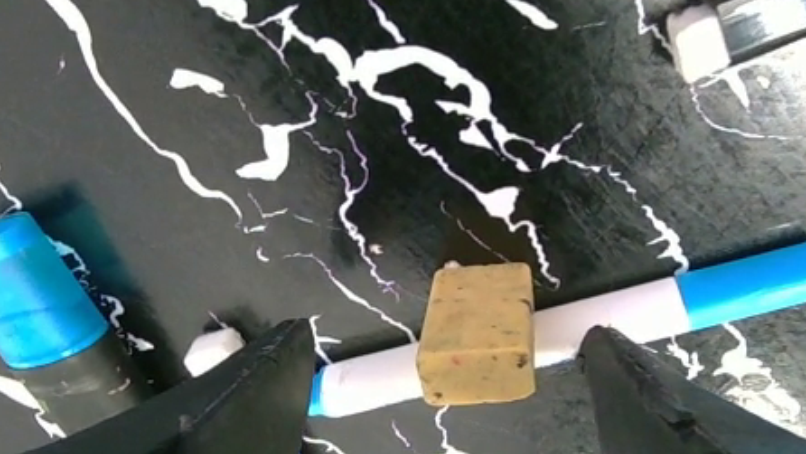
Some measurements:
Input: Pushed sideways the long way to the frame's border, which border does the round blue roll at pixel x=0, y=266 hit, left or right?
Output: right
Input: If I push the round blue roll from its right side, will it move toward the centre or away from the centre of the photo?
Output: away from the centre
